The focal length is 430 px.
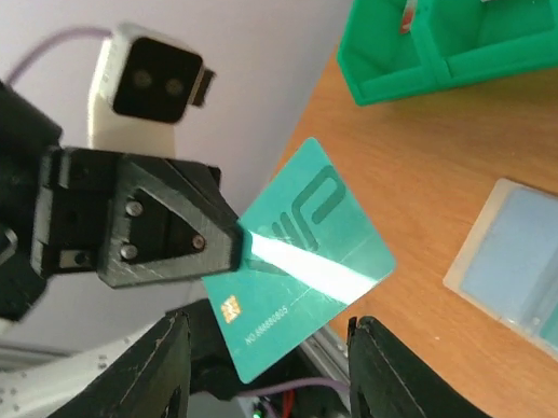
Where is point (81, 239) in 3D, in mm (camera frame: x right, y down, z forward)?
(-98, 15, 208)

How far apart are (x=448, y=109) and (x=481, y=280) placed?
0.185m

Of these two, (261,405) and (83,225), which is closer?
(83,225)

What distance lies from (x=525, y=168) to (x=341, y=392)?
0.270 m

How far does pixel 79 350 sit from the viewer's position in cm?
74.1

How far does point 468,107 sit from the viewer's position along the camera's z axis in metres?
0.419

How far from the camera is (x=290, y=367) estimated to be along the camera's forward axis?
0.483 m

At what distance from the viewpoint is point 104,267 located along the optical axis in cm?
20.8

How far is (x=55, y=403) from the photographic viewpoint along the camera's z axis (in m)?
0.401

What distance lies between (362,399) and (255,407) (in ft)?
1.552

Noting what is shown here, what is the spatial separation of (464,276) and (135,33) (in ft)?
1.024

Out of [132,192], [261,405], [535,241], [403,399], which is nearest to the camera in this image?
[403,399]

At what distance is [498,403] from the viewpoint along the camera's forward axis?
1.049ft

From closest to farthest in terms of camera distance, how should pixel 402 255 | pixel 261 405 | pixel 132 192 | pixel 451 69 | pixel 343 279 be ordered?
pixel 343 279 → pixel 132 192 → pixel 451 69 → pixel 402 255 → pixel 261 405

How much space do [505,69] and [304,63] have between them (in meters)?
0.414

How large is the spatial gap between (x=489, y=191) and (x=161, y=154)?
286mm

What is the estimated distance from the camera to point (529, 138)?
1.181ft

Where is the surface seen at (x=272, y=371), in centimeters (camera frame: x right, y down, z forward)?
(-0.7, 17.6, 47.0)

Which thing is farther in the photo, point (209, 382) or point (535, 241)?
point (209, 382)

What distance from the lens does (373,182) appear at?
492mm

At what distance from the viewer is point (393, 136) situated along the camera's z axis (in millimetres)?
490

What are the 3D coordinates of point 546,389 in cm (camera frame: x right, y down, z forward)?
(18.2, 12.3, 29.8)

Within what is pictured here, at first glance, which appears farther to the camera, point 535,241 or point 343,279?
point 535,241
